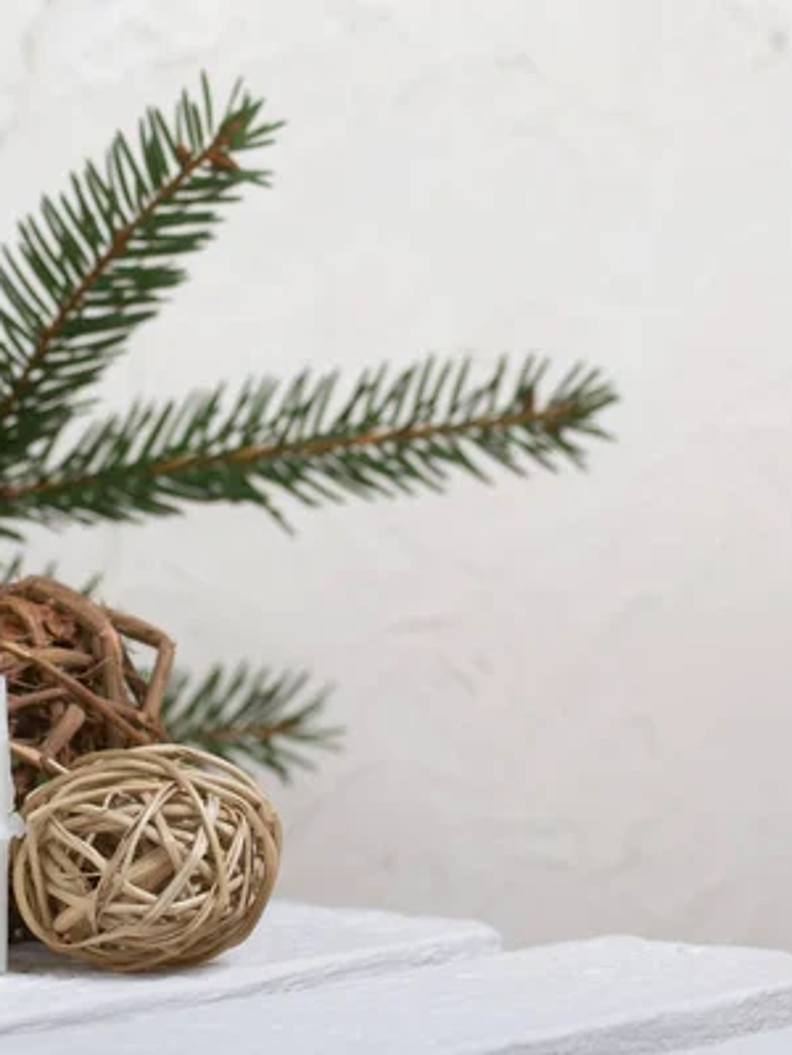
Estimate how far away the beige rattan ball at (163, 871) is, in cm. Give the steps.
Opposite edges: (11, 857), (280, 857)
Actual size ≈ 8.3 cm
Apparent size = 280 − 11 = 269 px
Focal length ≈ 3770 px
Distance from the camera = focal length × actual size ÷ apparent size = 3770 × 8.3 ÷ 269 = 116.3 cm
